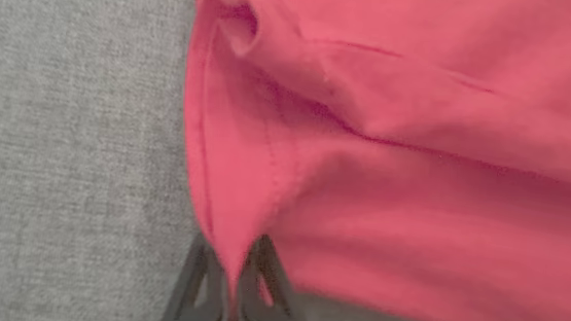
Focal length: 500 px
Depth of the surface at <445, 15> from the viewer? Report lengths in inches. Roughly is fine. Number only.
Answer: 7
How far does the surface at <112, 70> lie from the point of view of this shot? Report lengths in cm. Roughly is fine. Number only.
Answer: 13
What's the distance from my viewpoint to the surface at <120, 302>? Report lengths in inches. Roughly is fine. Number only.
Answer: 4
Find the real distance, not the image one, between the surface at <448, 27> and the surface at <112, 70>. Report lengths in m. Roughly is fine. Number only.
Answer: 0.12
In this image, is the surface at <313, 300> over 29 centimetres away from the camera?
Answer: Nope
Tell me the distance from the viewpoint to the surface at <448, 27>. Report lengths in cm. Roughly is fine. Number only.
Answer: 19
